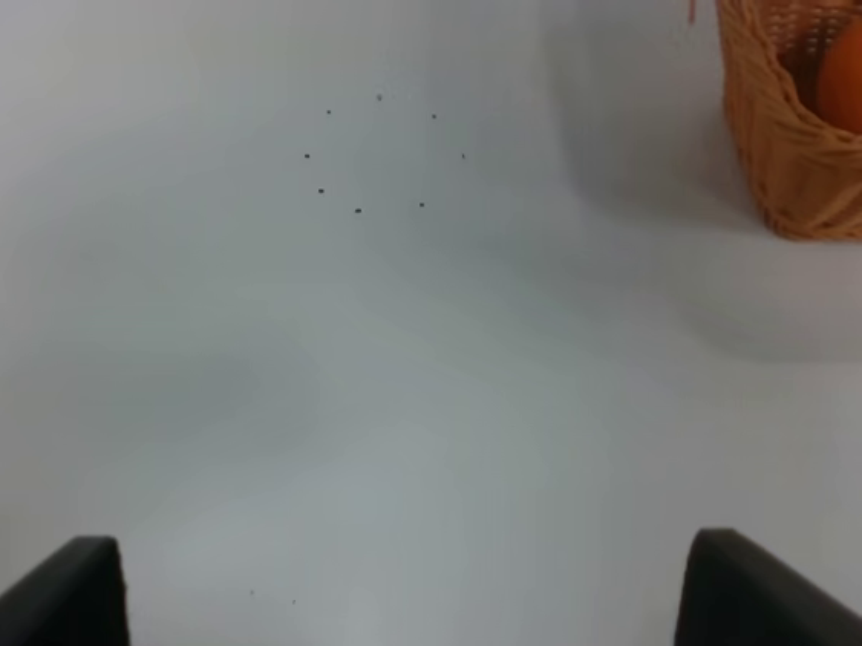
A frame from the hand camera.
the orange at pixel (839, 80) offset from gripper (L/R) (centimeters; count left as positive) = -22.5
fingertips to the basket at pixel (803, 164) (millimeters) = 370
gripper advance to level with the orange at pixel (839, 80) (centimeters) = 37.8
